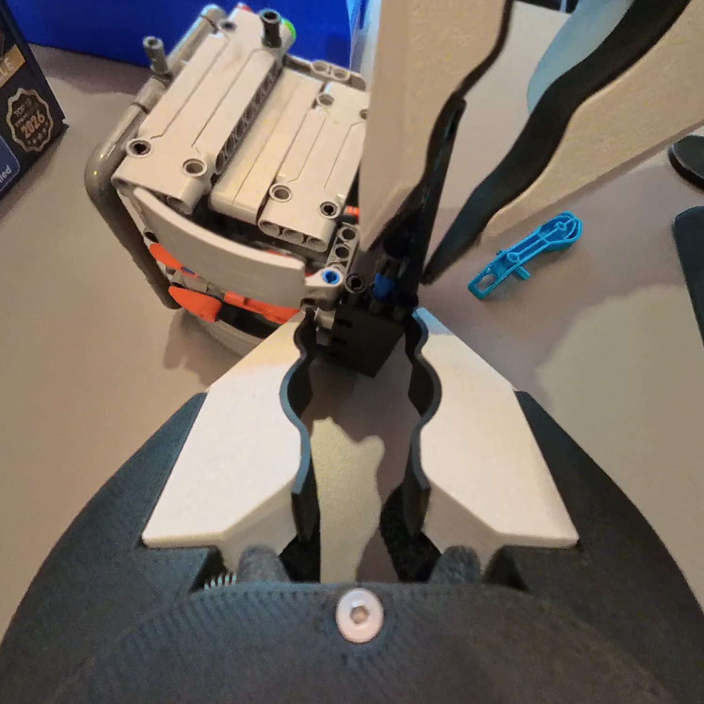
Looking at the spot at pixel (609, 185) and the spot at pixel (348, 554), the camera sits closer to the spot at pixel (348, 554).
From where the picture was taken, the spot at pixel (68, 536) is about 64 mm away.
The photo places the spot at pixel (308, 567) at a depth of 154 mm.
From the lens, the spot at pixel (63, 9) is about 241 mm away.
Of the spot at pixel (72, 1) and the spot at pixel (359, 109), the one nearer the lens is the spot at pixel (359, 109).
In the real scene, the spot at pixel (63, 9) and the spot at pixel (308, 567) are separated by 350 mm, point to point.
